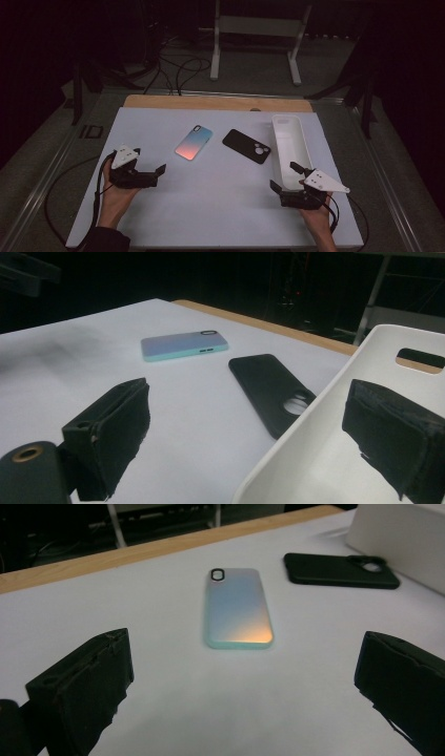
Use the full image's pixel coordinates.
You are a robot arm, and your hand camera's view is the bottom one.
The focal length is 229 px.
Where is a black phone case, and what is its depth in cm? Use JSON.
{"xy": [340, 570], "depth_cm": 34.5}
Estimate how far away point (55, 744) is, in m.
0.06
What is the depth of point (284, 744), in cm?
18.1
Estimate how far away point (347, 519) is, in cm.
51.4
